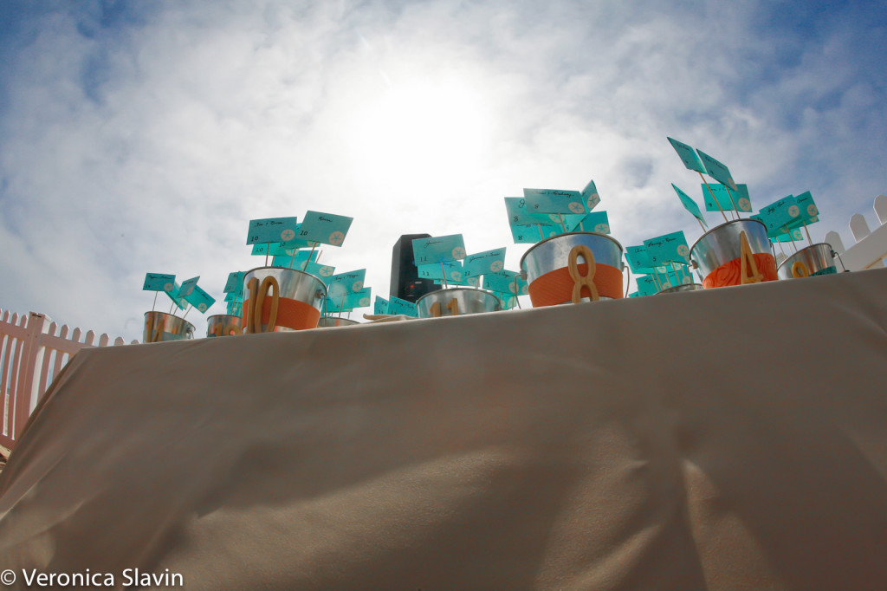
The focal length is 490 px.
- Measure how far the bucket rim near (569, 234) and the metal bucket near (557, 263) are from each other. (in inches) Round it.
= 2
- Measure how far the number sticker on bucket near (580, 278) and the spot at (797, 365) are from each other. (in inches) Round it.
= 11
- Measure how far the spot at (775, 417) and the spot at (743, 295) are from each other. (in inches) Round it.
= 5
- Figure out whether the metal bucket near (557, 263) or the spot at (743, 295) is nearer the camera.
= spot at (743, 295)
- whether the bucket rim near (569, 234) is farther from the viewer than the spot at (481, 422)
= Yep
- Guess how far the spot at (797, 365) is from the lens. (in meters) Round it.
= 0.44
